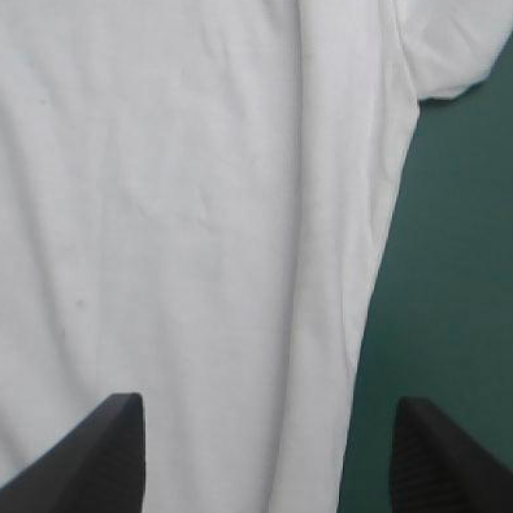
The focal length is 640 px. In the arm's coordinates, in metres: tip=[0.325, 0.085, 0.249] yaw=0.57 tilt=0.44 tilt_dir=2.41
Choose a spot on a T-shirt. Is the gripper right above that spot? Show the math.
T-shirt: pixel (116, 191)
Spot straight below the gripper: (307, 370)
Error right in the picture ≈ -0.090 m
Error up in the picture ≈ 0.080 m
Picture right, in the arm's axes = (cos(yaw), sin(yaw)) = (cos(0.57), sin(0.57)) = (0.842, 0.540)
Picture up, in the arm's axes = (-sin(yaw), cos(yaw)) = (-0.540, 0.842)
Move = error right * picture right + error up * picture up = -0.090 * (0.842, 0.540) + 0.080 * (-0.540, 0.842) = (-0.119, 0.019) m
Target = tip + move = (0.325, 0.085) + (-0.119, 0.019) = (0.206, 0.104) m
Length of the move = sqrt((-0.119)^2 + 0.019^2) = 0.121 m
Lined up (within 0.02 m)? 0.121 >= 0.02, so no
